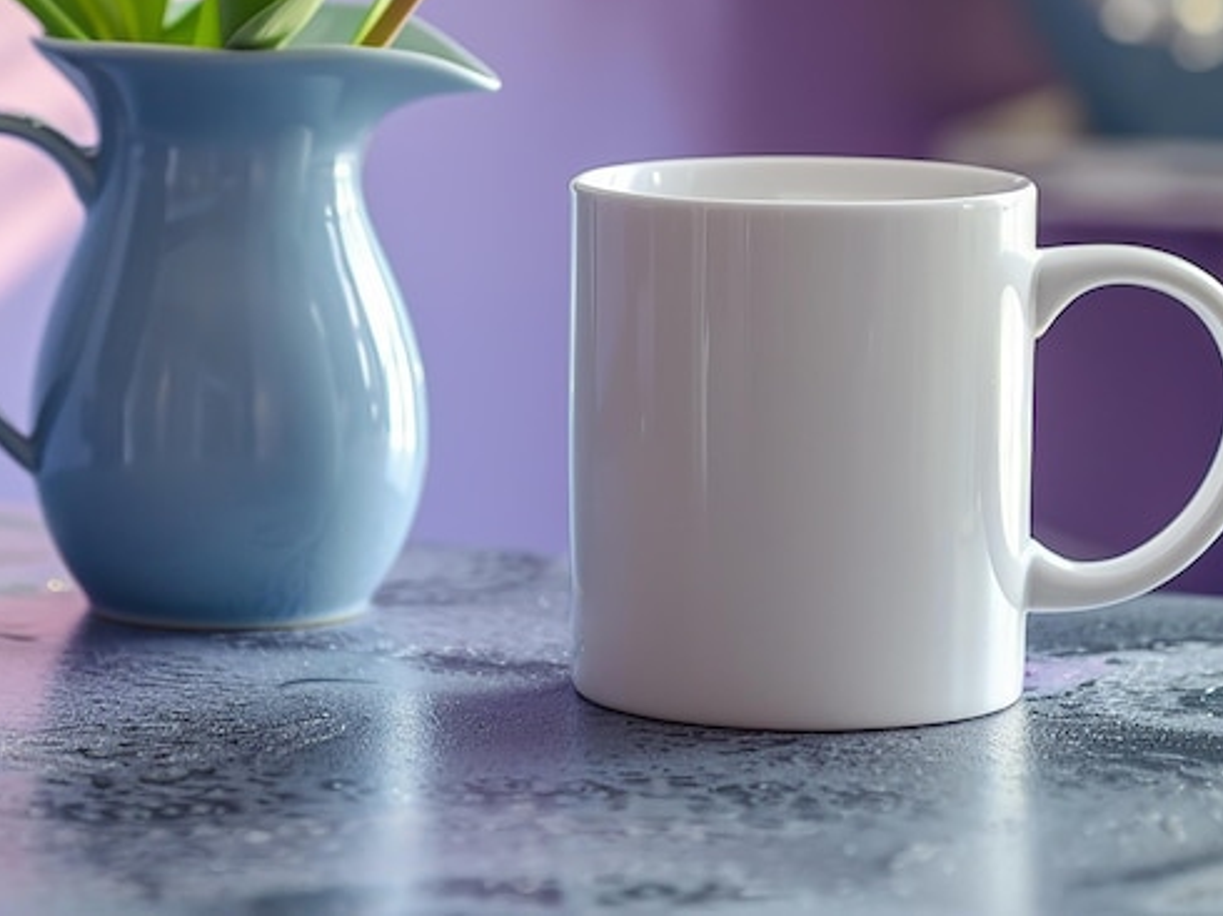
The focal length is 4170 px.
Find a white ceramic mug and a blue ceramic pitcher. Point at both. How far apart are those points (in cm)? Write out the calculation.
White ceramic mug: pixel (837, 438), depth ≈ 73.5 cm
Blue ceramic pitcher: pixel (218, 328), depth ≈ 80.2 cm
Offset across the image ≈ 11.6 cm
Depth offset = 80.2 − 73.5 = 6.7 cm
Total distance = √(offset across the image² + depth offset²) = √(11.6² + 6.7²) = 13.4 cm
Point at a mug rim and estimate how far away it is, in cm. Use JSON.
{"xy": [812, 190], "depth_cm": 81.5}
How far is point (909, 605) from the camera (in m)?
0.740
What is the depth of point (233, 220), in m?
0.807
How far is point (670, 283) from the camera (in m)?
0.741
